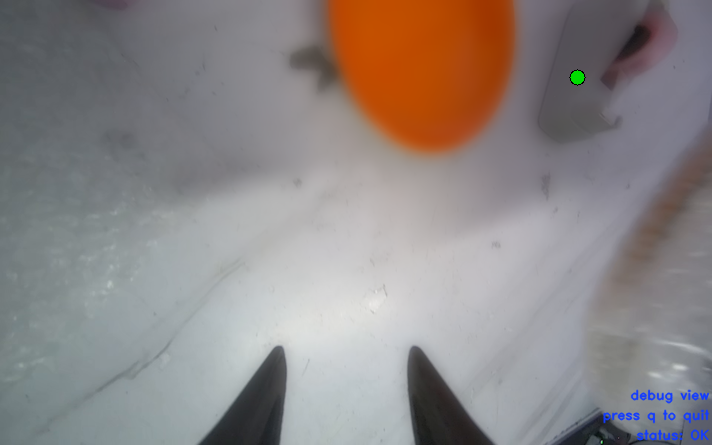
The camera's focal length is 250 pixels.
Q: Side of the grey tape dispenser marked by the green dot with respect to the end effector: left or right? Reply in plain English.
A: The answer is right.
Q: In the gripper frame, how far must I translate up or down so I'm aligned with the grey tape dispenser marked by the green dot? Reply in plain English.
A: Go 9.3 centimetres up.
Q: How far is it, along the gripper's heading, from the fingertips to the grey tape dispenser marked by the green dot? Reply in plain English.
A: Around 19.1 centimetres forward.
